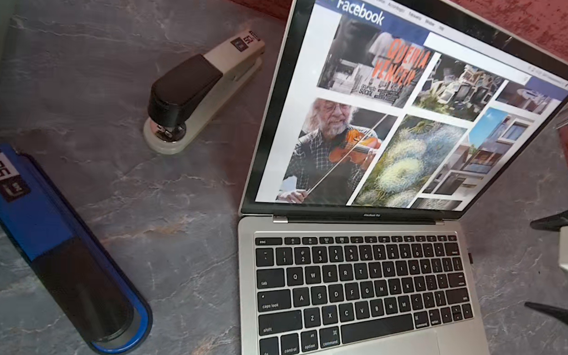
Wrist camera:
how far point 527,295 from point 519,177
I need it in centimetres. 20.0 centimetres
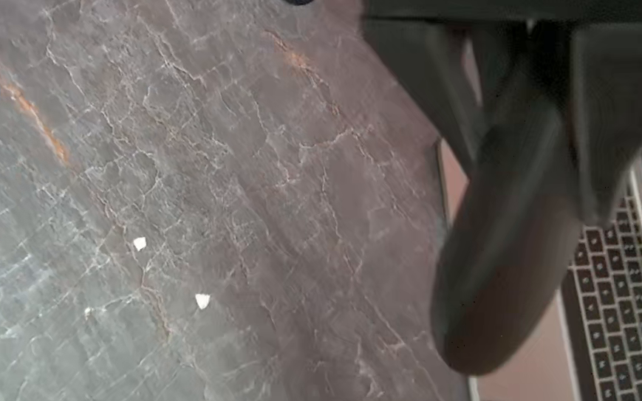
how far point 276,97 from point 209,393
I need it in centimetres. 17.8 centimetres
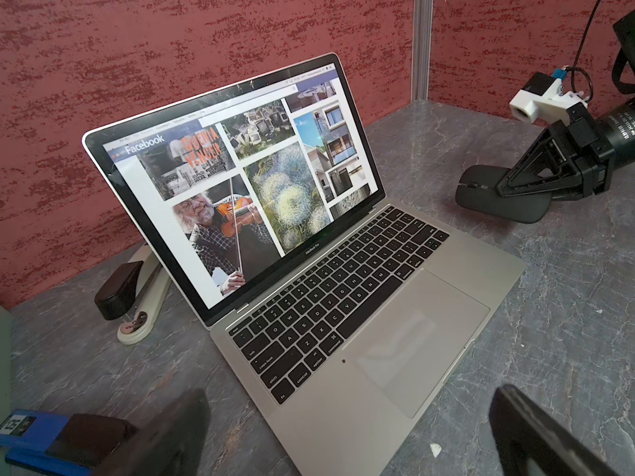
how far point 80,8 from point 563,315
I need it in centimetres. 62.9 centimetres
